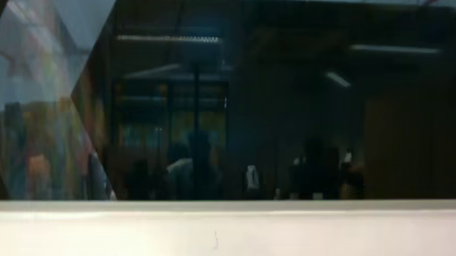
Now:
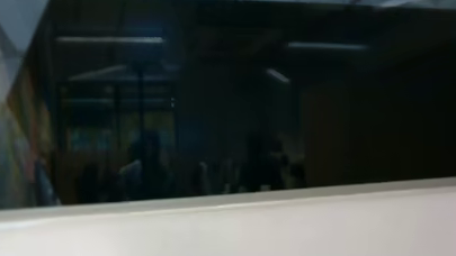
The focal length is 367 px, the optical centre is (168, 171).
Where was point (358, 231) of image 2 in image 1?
[419, 248]
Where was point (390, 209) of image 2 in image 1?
out of view
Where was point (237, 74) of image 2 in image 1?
[295, 77]
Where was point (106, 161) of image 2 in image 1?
[158, 158]
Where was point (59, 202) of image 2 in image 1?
[113, 197]
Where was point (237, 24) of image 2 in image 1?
[298, 25]
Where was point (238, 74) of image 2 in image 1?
[296, 77]
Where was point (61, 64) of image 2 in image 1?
[120, 62]
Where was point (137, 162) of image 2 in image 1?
[188, 161]
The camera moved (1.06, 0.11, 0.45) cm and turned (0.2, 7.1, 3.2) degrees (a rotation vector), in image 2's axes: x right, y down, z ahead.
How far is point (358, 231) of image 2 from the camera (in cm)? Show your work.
Same point in image 1: (419, 248)
Lens distortion: small
Without the rotation = (419, 248) rotated by (-0.2, -7.1, -3.2) degrees = (361, 232)
Parallax in x = 361 − 358 = 3 px, too small to triangulate
Estimated depth ≈ 81.4 cm
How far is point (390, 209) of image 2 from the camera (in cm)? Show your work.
Same point in image 1: out of view, so can't triangulate
Estimated depth ≈ 83.4 cm
